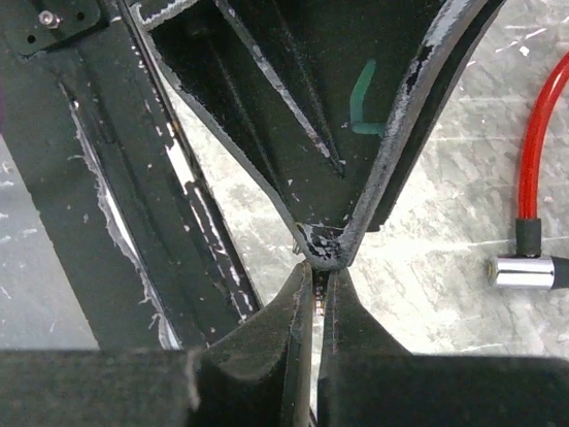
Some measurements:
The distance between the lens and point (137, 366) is 3.4 cm.
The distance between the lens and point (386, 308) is 32.2 cm.
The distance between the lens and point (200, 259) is 34.2 cm.
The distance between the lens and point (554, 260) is 28.7 cm.
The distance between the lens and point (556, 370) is 3.0 cm.
